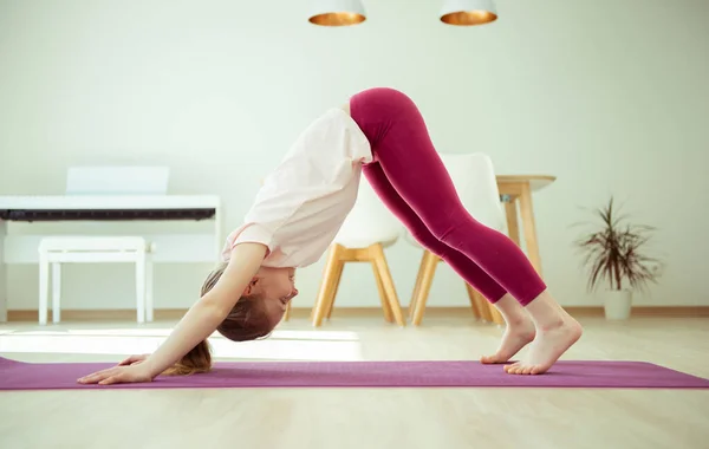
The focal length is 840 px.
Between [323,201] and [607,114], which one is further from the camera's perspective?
[607,114]

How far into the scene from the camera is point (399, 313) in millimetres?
4336

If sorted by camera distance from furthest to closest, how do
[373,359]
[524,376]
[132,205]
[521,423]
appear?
[132,205]
[373,359]
[524,376]
[521,423]

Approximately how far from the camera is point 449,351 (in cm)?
288

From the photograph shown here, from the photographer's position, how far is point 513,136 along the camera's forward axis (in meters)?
5.96

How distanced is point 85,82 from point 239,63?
3.58 ft

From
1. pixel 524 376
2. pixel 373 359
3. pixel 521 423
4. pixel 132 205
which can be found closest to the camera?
pixel 521 423

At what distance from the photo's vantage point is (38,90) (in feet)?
19.4

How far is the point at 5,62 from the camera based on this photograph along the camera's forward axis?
19.5ft

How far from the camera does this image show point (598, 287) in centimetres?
589

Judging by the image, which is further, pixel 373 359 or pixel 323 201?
pixel 373 359

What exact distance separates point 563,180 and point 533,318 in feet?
13.3

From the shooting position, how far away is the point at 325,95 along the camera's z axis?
5.96 m

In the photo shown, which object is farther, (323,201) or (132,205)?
(132,205)

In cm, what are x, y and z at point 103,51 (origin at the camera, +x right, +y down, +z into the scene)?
(-178, -123, 596)

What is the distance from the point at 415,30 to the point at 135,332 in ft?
10.1

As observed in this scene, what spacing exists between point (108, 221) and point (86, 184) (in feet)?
0.90

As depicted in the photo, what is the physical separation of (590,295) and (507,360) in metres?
3.73

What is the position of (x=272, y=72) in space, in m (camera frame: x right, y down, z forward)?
(-0.58, -1.08, 5.98)

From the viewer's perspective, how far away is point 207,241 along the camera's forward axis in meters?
5.48

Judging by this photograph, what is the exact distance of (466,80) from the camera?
235 inches

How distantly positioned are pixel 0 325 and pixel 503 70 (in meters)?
3.71

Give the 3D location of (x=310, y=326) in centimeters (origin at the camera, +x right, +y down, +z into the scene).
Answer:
(-24, 54, 448)
